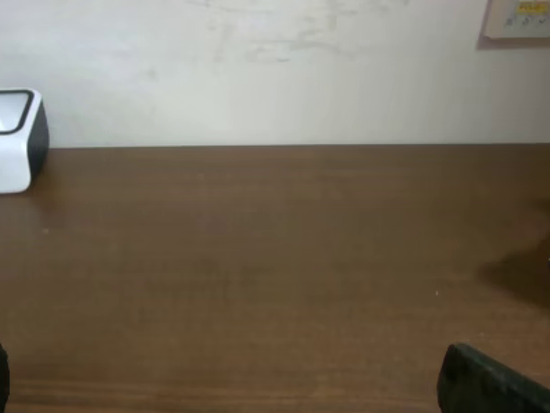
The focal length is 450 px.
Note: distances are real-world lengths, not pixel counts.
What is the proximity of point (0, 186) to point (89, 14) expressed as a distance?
232 mm

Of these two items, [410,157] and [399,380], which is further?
[410,157]

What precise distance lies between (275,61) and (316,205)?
20.6cm

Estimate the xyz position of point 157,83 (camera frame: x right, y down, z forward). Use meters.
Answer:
(-0.154, -0.160, 0.572)

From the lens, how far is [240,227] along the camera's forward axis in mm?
448

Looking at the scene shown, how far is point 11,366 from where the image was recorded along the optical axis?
287 mm

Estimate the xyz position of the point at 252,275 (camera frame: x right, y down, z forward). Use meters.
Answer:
(-0.020, 0.059, 0.387)

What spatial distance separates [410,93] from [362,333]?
38.7cm

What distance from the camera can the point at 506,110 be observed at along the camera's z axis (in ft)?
2.112

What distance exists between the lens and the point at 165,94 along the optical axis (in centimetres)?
58.1

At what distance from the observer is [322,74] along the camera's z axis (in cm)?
59.1

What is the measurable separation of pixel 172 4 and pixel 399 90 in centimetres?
31.2

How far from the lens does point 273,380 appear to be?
0.972 ft

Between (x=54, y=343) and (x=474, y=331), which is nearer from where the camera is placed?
(x=54, y=343)

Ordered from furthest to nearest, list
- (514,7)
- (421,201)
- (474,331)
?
(514,7)
(421,201)
(474,331)

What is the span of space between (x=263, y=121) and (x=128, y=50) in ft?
0.654

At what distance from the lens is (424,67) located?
1.974 ft

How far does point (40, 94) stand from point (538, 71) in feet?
2.140

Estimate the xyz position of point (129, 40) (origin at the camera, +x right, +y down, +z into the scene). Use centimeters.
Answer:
(-18.2, -20.7, 54.1)

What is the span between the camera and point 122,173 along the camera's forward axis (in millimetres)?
540

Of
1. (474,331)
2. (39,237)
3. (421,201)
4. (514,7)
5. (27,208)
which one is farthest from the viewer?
(514,7)

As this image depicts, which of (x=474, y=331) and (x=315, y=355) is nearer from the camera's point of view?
(x=315, y=355)

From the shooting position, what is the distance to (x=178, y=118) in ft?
1.967
